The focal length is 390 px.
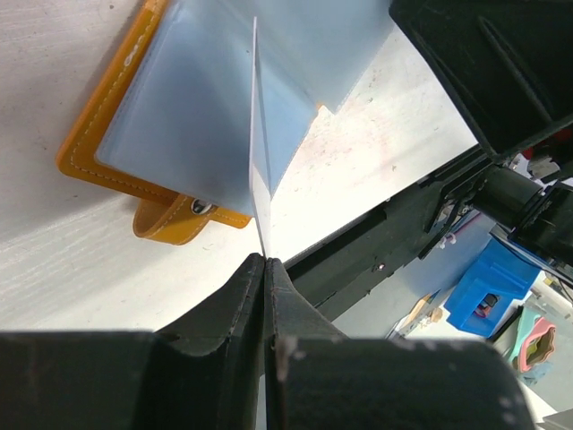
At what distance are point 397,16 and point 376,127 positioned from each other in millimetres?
95

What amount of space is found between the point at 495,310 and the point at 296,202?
2.691 ft

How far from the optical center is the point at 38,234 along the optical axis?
141 mm

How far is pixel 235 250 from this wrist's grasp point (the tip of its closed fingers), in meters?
0.085

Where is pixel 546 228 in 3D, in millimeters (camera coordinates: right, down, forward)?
(275, 15, 412)

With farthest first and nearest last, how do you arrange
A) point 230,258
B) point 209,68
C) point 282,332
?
point 230,258
point 209,68
point 282,332

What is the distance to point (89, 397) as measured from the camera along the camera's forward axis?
0.029 m

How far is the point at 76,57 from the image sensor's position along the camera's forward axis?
0.377ft

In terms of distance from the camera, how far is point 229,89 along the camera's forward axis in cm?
14.0

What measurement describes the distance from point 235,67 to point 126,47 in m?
0.038

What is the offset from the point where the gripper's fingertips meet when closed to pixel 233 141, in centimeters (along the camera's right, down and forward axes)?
(-1.3, -4.7, 0.3)

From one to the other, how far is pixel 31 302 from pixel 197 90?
0.112 m

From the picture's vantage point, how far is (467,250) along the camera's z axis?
75.8cm

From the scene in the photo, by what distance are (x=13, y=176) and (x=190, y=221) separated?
6.3 centimetres

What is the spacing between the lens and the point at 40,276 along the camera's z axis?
15.2cm

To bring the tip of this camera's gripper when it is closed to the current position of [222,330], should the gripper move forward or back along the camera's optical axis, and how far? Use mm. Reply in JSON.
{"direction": "back", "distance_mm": 71}

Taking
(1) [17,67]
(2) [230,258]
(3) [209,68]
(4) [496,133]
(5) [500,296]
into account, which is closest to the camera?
(1) [17,67]

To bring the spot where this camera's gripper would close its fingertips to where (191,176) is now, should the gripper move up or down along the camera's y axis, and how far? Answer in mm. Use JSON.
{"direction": "up", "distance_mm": 33}

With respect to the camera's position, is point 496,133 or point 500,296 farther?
point 500,296

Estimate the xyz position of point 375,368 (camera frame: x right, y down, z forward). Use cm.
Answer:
(0.7, 1.2, 3.1)

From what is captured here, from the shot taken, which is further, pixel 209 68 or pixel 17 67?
pixel 209 68

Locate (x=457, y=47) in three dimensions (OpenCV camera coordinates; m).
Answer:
(0.068, -0.067, 0.156)

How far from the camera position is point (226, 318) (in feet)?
0.278

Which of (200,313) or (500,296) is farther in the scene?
(500,296)

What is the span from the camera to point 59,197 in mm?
138

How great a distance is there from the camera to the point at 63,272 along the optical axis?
0.158m

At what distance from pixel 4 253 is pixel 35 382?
134 millimetres
